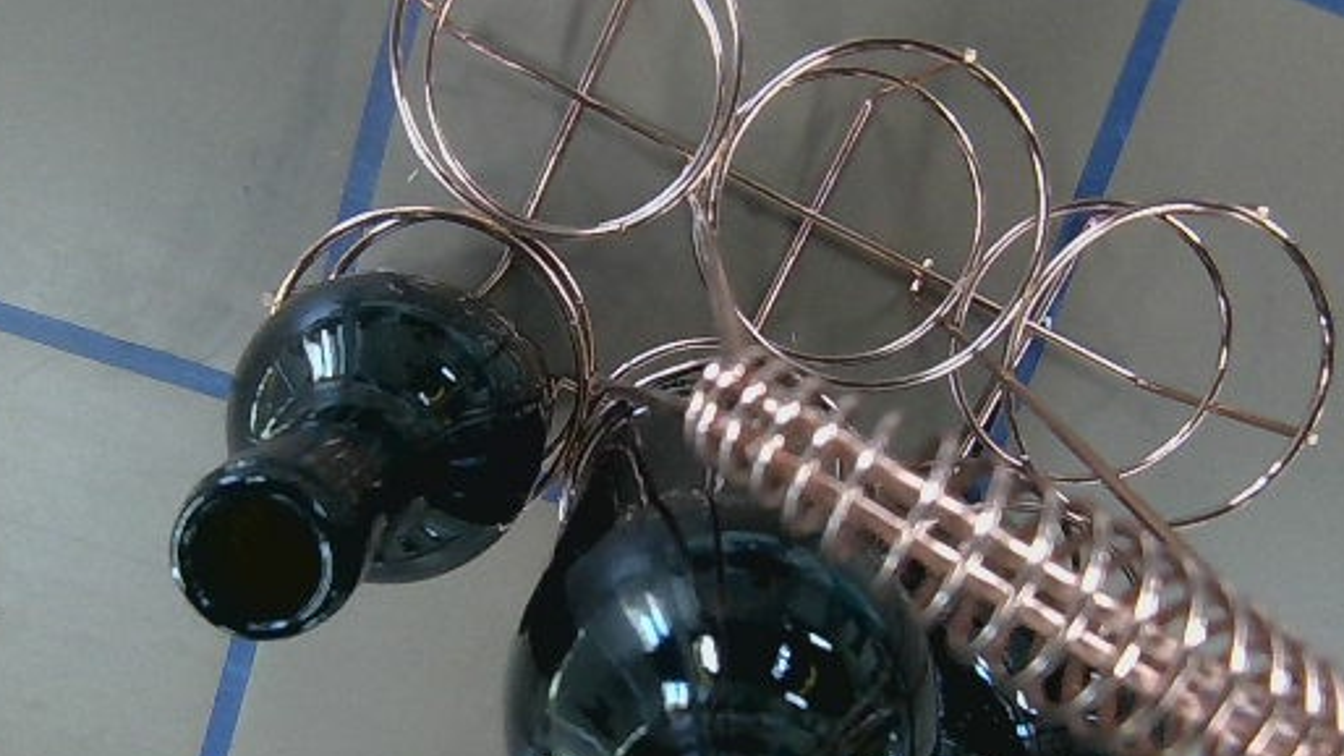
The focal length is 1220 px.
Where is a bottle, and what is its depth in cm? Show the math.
Position in the image: (390, 398)
Edges: (227, 414), (507, 524)
Size in the image = √((507 - 227)² + (524 - 414)²) = 301 px
Real size ≈ 6.7 cm
Distance from the camera = focal length × real size / size in the image = 1220 × 6.7 / 301 = 27.2 cm
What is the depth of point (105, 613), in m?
0.455
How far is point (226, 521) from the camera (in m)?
0.183
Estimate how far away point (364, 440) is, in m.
0.223
